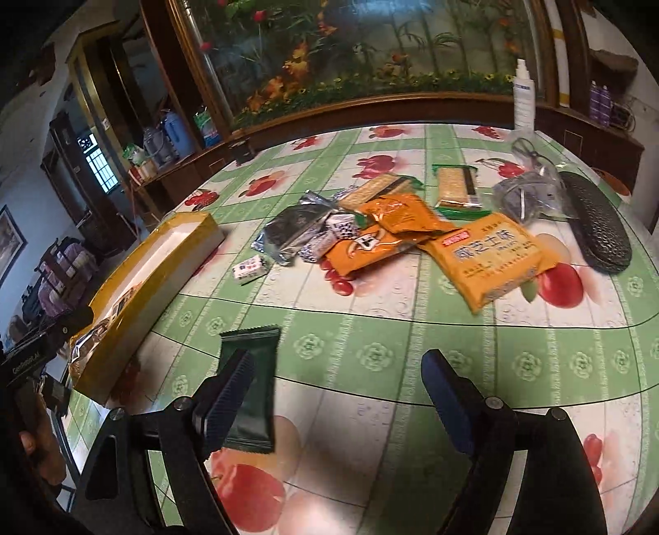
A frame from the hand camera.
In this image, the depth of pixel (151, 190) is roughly 160.7 centimeters.
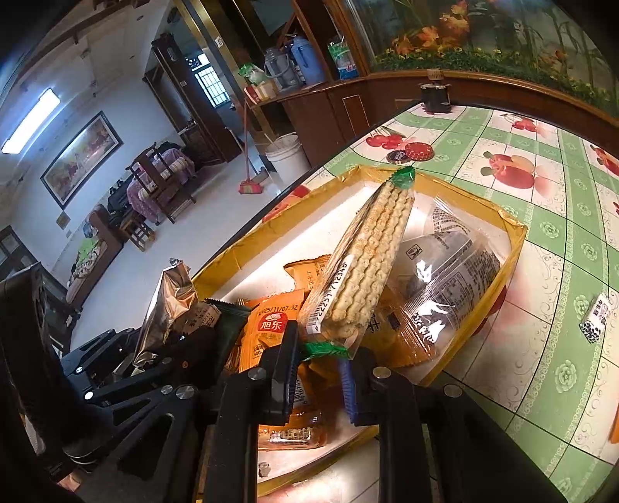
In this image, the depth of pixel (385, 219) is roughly 11.5 centimeters.
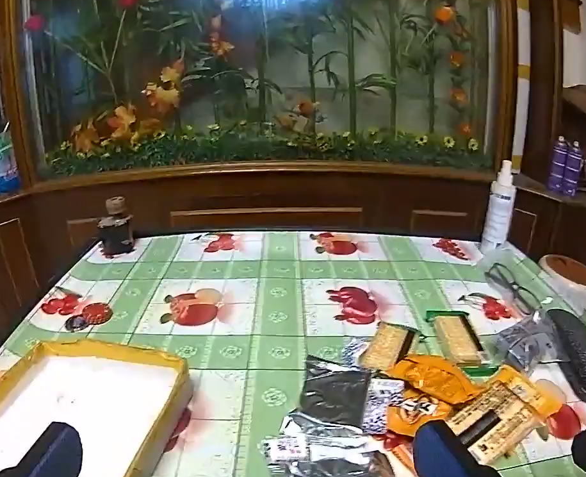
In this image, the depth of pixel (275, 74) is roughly 126.9 centimeters.
